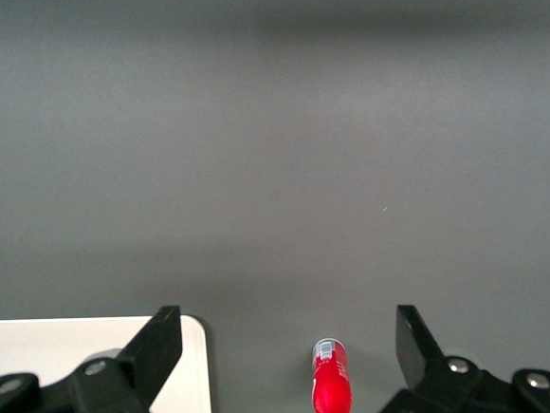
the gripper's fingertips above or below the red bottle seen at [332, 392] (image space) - above
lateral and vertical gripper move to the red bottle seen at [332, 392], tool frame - right 39 mm, then down 242 mm
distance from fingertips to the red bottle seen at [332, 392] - 367 mm
